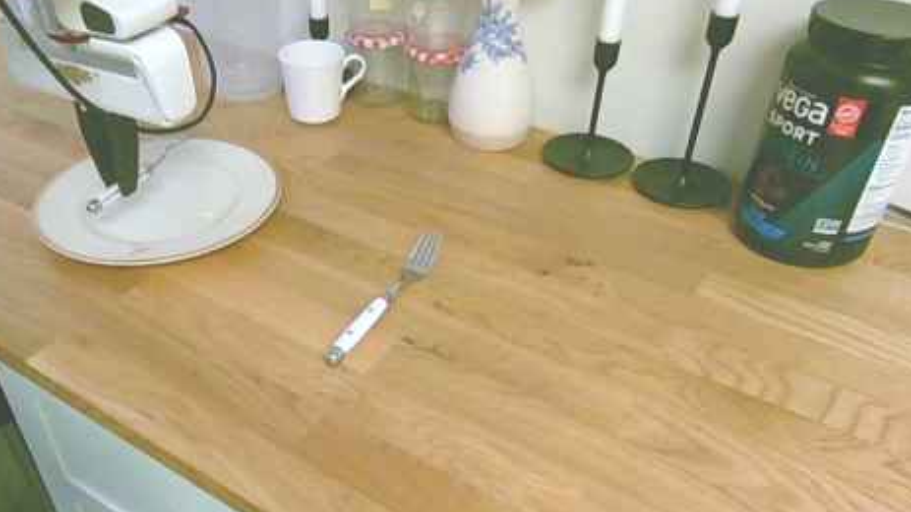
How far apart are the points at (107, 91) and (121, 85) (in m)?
0.021
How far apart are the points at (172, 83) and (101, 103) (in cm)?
8.4
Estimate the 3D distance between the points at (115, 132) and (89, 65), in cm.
6.5
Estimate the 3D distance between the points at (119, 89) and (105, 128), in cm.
6.4
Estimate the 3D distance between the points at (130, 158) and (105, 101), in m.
0.072
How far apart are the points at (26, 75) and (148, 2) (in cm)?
17.5
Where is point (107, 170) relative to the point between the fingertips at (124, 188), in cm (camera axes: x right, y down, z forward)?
-1.0, -1.4, -2.0
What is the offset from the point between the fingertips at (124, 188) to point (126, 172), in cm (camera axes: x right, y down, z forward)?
1.0, -1.2, -2.4
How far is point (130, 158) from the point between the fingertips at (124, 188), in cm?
4.0
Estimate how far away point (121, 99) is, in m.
0.660
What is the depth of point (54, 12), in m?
0.608
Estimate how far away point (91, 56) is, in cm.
65.3
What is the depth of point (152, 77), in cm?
62.0
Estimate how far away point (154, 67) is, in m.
0.619
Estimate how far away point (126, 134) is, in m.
0.713
